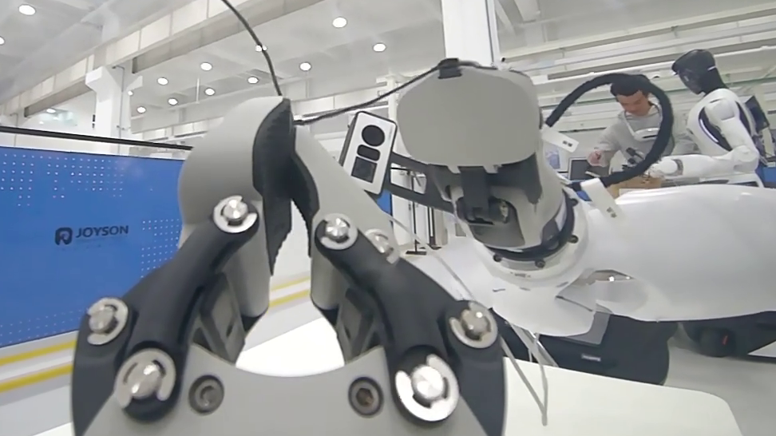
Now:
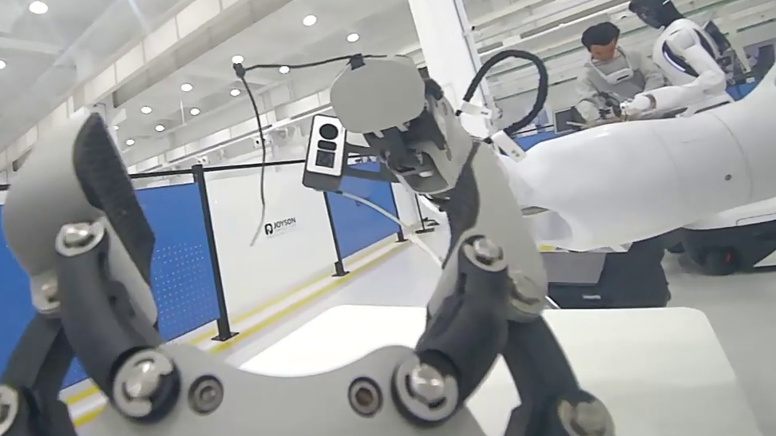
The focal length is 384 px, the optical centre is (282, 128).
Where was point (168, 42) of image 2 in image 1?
[197, 19]
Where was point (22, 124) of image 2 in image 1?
[41, 73]
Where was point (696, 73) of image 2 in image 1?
[729, 147]
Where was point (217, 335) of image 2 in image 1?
hidden
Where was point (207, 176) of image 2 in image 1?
hidden
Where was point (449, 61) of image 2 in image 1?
hidden
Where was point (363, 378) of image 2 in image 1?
on the gripper
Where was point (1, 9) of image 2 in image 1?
out of view
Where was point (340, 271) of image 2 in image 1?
hidden
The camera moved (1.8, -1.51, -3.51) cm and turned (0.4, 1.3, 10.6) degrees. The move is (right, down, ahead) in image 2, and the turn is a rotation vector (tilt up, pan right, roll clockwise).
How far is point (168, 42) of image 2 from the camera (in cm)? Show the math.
Same point in image 1: (197, 19)
Lens distortion: small
Without the rotation = (197, 19) rotated by (-0.4, -1.3, -10.6) degrees = (170, 40)
Parallax in x = 170 - 168 = 2 px, too small to triangulate
Depth by eye ~ 544.6 cm
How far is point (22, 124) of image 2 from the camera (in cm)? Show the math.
Same point in image 1: (41, 73)
Lens distortion: too large to triangulate
Depth by eye ~ 653.2 cm
